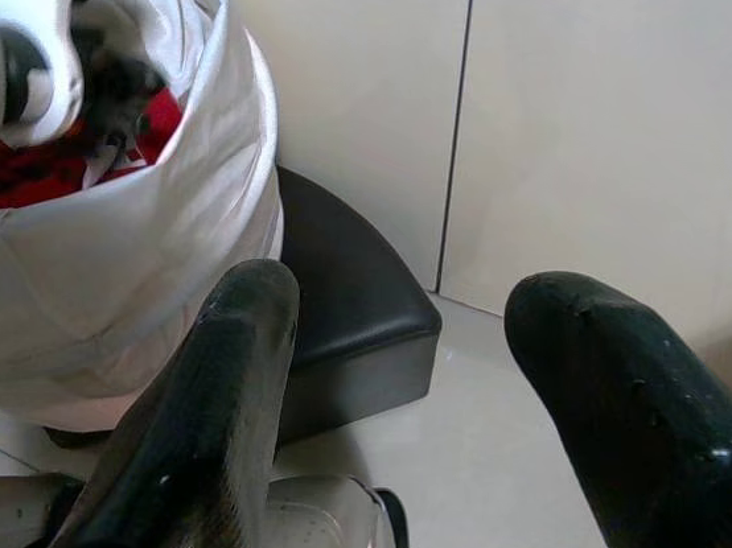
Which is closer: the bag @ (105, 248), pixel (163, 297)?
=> the bag @ (105, 248)
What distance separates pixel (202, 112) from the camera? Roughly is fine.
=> 283 millimetres
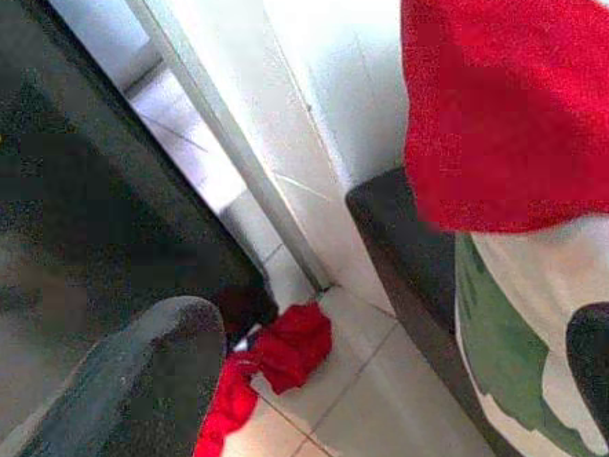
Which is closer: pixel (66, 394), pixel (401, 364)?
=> pixel (66, 394)
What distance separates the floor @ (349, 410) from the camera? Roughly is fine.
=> 794 millimetres
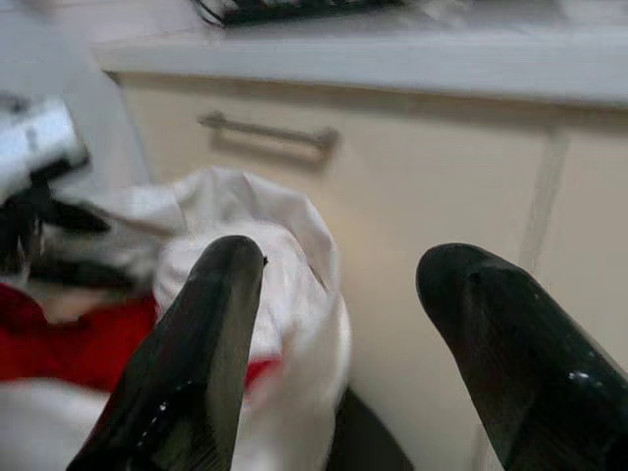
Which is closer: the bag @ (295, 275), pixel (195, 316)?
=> pixel (195, 316)
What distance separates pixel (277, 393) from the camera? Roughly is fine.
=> 275 millimetres
